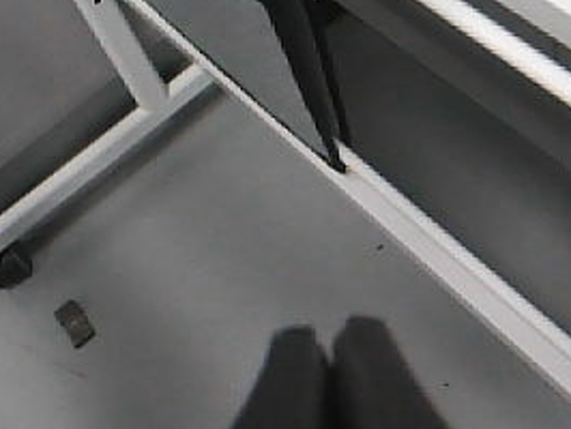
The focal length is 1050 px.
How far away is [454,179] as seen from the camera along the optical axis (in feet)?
3.937

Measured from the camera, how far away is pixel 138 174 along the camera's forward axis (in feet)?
4.417

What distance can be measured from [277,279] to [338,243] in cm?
8.1

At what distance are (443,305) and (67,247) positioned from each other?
47.5 centimetres

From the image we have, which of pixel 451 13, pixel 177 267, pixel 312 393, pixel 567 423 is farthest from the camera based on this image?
pixel 177 267

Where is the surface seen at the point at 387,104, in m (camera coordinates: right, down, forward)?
(0.125, -0.135, 1.274)

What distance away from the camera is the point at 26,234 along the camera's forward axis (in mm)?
1305

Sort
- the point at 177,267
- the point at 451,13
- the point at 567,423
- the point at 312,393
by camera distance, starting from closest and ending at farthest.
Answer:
1. the point at 312,393
2. the point at 451,13
3. the point at 567,423
4. the point at 177,267

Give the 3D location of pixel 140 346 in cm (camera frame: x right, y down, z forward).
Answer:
(-16.4, 14.9, 122.7)

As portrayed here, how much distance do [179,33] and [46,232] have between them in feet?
1.845

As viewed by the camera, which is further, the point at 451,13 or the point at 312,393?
the point at 451,13

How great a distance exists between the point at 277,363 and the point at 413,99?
1.185m

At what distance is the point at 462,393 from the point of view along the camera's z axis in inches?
43.15

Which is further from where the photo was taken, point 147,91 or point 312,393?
point 147,91

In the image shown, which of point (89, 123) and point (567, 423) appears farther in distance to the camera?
point (89, 123)

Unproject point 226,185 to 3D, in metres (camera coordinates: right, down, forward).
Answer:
(-0.073, -0.036, 1.306)

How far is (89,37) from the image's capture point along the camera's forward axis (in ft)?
3.867

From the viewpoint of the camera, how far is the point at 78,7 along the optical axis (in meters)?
1.131

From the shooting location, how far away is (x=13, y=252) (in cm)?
129.2

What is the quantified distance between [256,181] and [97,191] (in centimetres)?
20.8

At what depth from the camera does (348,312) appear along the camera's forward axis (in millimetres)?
1178

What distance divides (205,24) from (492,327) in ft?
0.940

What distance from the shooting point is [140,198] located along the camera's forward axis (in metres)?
1.327
